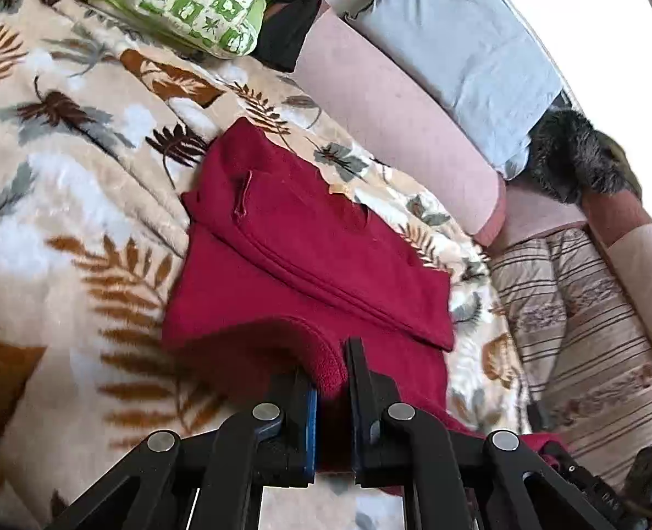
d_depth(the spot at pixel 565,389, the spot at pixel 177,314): 0.359 metres.
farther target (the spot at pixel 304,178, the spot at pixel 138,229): The spot at pixel 304,178.
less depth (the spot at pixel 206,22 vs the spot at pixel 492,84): The spot at pixel 206,22.
